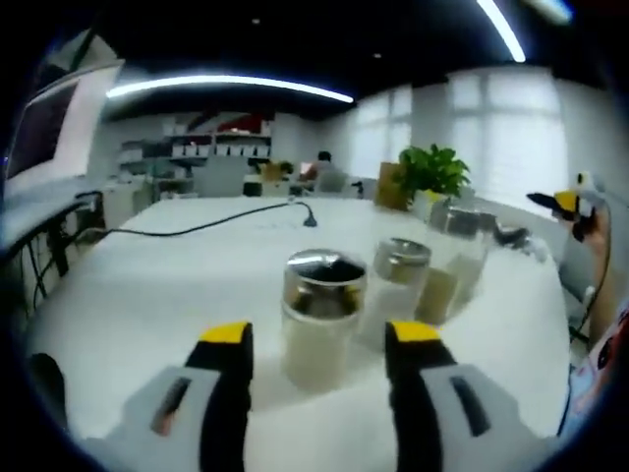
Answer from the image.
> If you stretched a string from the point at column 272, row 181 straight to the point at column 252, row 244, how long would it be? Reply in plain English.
That's roughly 2.62 m.
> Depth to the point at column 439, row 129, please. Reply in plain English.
Its depth is about 2.23 m.
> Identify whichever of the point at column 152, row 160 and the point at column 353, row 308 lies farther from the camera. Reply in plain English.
The point at column 152, row 160, by depth.
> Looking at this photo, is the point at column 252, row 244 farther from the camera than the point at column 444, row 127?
No.
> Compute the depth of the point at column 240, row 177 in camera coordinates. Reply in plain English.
That's 1.69 m.
